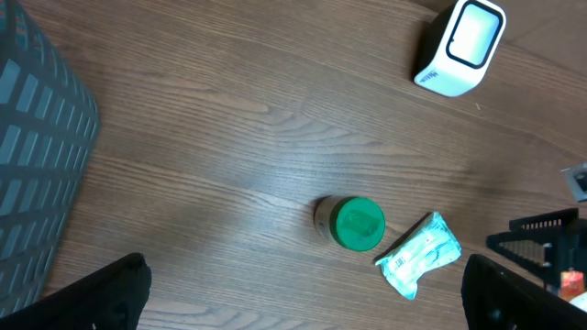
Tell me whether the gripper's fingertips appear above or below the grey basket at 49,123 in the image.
The gripper's fingertips appear below the grey basket at 49,123 in the image.
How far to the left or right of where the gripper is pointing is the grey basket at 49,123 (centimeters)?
19.6 centimeters to the left or so.
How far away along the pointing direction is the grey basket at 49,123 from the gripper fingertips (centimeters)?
That'd be 15.6 centimeters.
